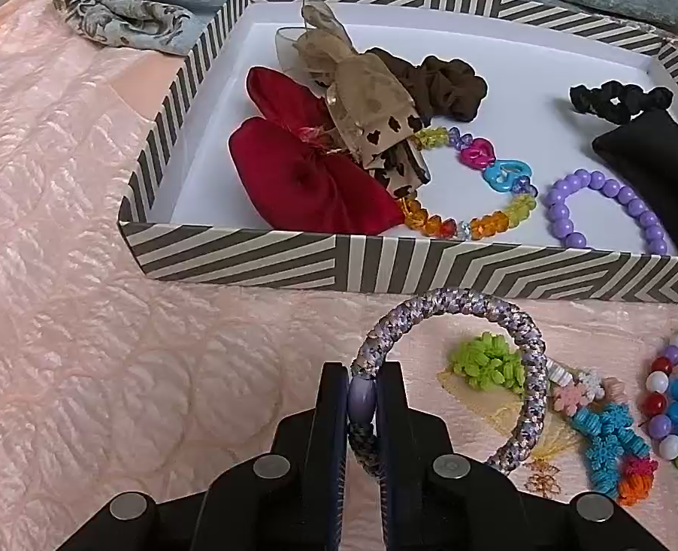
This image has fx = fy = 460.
If I'm looking through this camera, how far away is the spot at (283, 352)?
A: 2.2 inches B: 3.8 inches C: 6.3 inches D: 1.3 inches
C: 6.3 inches
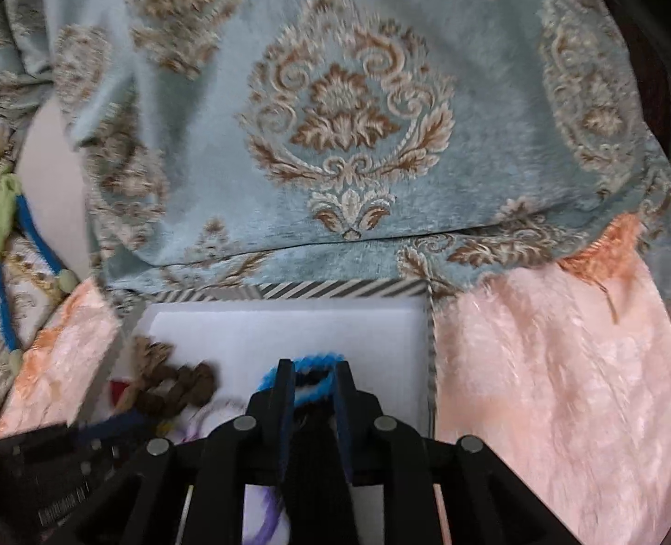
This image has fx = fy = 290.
If I'm looking through this camera, how far away is the spot at (438, 187)?
A: 9.6 inches B: 6.8 inches
A: 9.6 inches
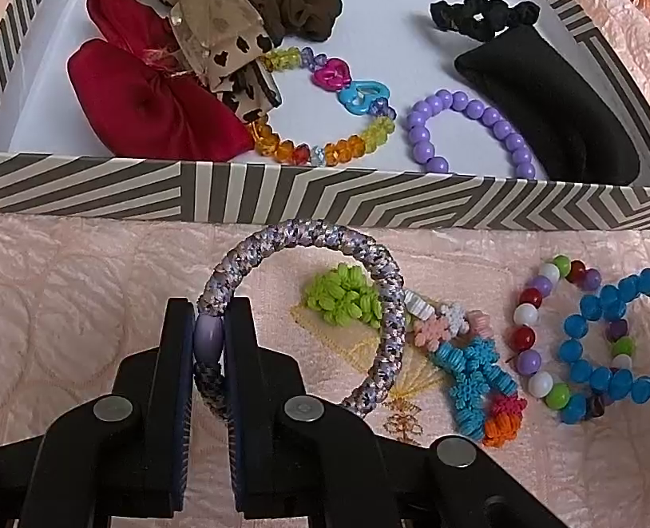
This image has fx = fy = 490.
If I'm looking through this camera, how far away is the spot at (398, 438)?
A: 9.9 inches B: 5.9 inches
B: 5.9 inches
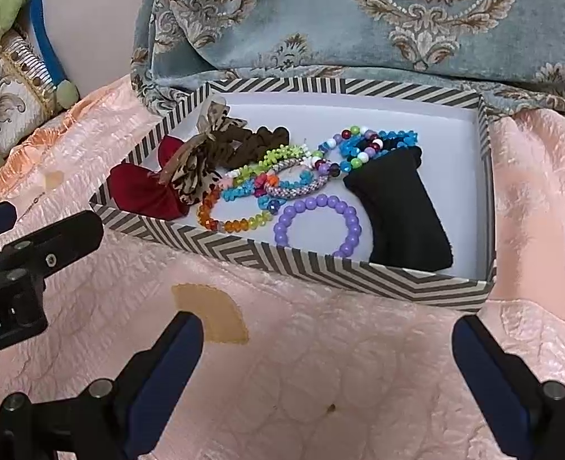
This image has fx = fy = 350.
If I'm looking through this camera, how far away is the spot at (374, 361)?
A: 7.1 inches B: 4.1 inches C: 1.4 inches D: 2.4 inches
A: 7.1 inches
